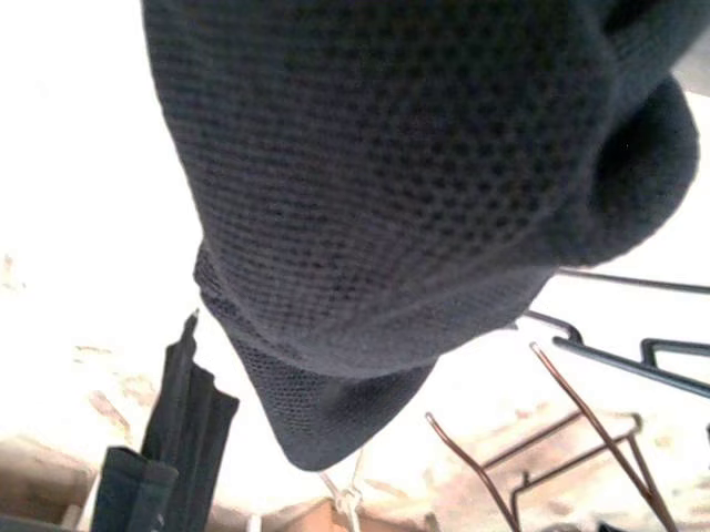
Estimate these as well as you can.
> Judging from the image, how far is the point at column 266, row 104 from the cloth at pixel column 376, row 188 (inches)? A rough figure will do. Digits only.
1
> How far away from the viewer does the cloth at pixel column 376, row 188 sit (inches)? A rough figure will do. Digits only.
3
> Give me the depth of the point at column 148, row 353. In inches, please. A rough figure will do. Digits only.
46
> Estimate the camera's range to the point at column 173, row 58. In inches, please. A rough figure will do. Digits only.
3
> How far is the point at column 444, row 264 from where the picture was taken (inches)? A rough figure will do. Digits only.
3
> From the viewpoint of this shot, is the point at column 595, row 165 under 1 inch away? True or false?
False.
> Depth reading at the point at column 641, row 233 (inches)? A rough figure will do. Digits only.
3
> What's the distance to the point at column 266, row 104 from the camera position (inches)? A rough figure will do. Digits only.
3
